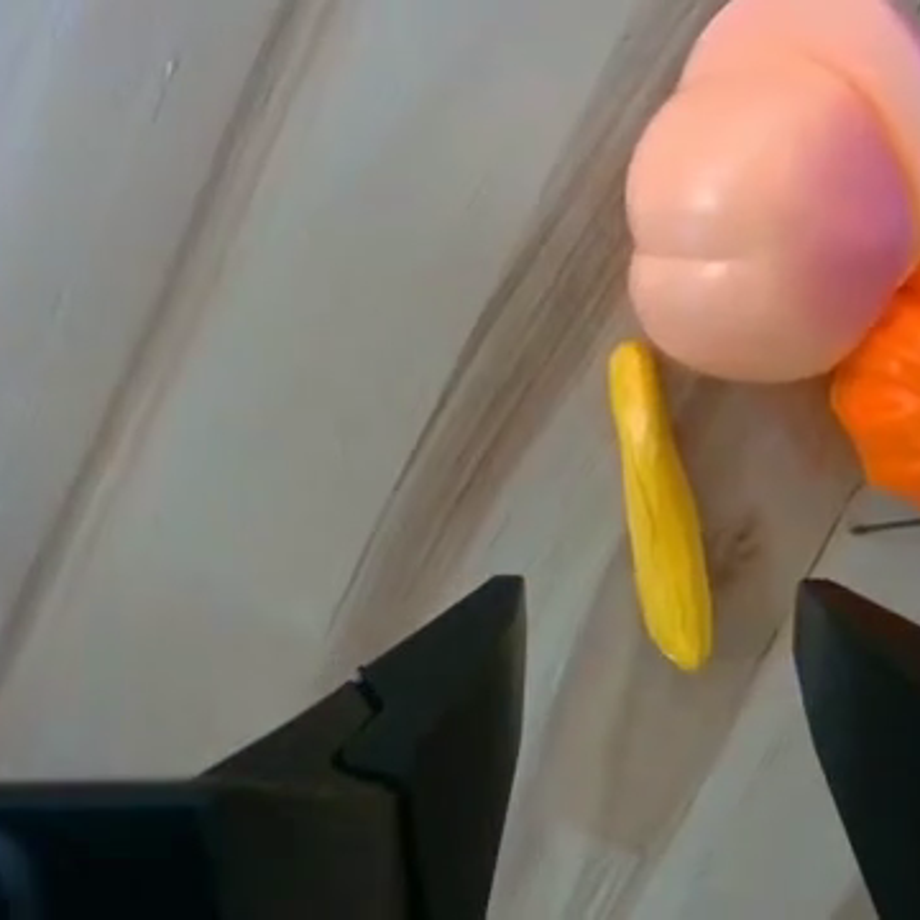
To move the thin yellow vegetable at <663, 514> away from the middle of the image, do I slide it right or left?
right
A hand reaching in from which edge of the photo is less likely to knock the thin yellow vegetable at <663, 514>, right or left?
left
